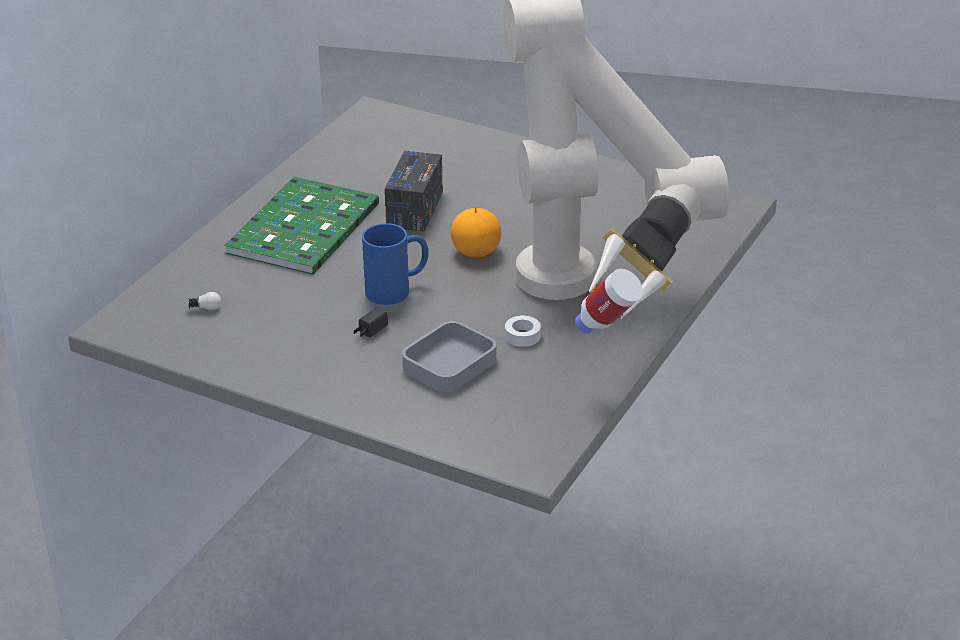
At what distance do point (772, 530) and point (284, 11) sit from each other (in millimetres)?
1338

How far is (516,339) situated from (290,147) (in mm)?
852

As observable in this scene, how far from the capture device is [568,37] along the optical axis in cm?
259.0

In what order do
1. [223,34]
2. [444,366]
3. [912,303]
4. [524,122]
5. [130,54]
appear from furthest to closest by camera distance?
1. [524,122]
2. [912,303]
3. [223,34]
4. [130,54]
5. [444,366]

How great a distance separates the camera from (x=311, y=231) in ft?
9.371

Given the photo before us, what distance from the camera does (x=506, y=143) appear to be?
3.116m

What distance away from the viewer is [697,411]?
3.711m

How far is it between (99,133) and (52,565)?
2.450ft

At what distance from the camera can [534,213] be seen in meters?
2.683

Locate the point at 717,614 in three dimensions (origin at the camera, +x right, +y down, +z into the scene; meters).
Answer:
(0.431, 0.534, 3.223)

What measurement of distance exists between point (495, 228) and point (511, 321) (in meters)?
0.206

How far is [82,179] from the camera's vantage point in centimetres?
274.8

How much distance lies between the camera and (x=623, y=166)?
9.997ft

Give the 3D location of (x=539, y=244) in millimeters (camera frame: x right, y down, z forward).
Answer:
(90, -115, 2699)

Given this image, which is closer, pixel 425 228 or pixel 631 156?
pixel 631 156

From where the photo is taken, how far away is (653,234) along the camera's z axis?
8.331 ft

